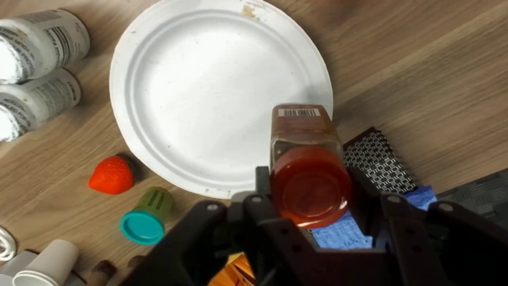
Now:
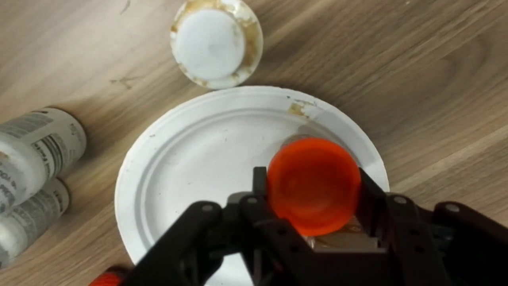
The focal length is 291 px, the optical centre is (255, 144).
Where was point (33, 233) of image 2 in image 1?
[52, 108]
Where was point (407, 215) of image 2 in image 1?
on the gripper
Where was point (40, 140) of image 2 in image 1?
[51, 28]
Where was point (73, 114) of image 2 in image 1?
[78, 16]
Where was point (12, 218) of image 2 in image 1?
[36, 93]
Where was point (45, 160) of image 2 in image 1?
[55, 44]
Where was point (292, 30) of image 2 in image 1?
out of view
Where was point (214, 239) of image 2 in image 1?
on the gripper
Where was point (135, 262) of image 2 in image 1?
[132, 145]
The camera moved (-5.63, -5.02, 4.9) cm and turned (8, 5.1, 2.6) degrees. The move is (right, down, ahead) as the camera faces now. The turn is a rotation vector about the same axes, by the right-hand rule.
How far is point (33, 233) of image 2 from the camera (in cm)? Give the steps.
Match in image 1: (52, 108)
Lens distortion: small
Corrected for the turn = (52, 108) rotated by (-8, -5.1, -2.6) degrees = (12, 158)
Disparity in y = 158 - 233 = -75 px
Pixels from centre = 158 - 144 = 14 px
Depth = (focal length × move down - pixels from centre × move ahead) / disparity = (291 × (-5.02) - 14 × 4.9) / (-75) = (-1460.82 - 68.6) / (-75) = -1529.42 / (-75) = 20.4 cm
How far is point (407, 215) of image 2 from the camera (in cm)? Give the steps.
Match in image 1: it moves with the camera, so can't triangulate
Depth by eye ≈ 11.2 cm
